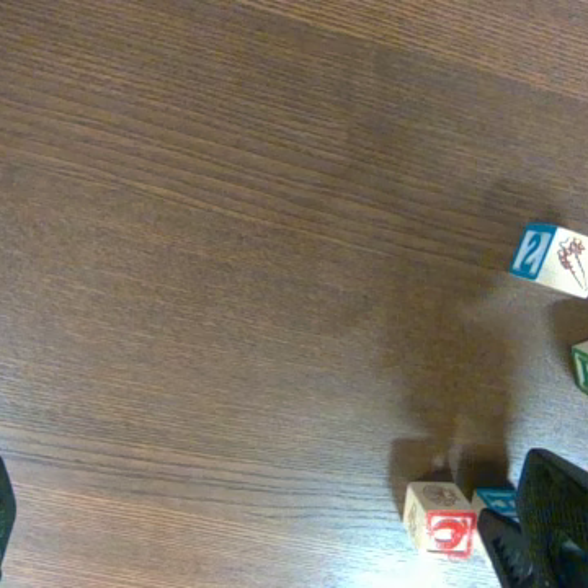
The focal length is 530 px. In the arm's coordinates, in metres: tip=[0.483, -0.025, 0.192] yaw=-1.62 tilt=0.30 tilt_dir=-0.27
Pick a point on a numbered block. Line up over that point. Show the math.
Numbered block: at (559, 258)
Spot straight below the gripper: (241, 298)
Error right in the picture ~ 0.160 m
Error up in the picture ~ 0.026 m
Picture right, in the arm's axes = (cos(yaw), sin(yaw)) = (cos(-1.62), sin(-1.62)) = (-0.049, -0.999)
Picture up, in the arm's axes = (-sin(yaw), cos(yaw)) = (0.999, -0.049)
Move = error right * picture right + error up * picture up = 0.160 * (-0.049, -0.999) + 0.026 * (0.999, -0.049) = (0.018, -0.161) m
Goal = tip + move = (0.483, -0.025) + (0.018, -0.161) = (0.501, -0.186) m
Length of the move = sqrt(0.018**2 + (-0.161)**2) = 0.162 m
Lined up before moving (within 0.02 m)? 0.162 >= 0.02, so no
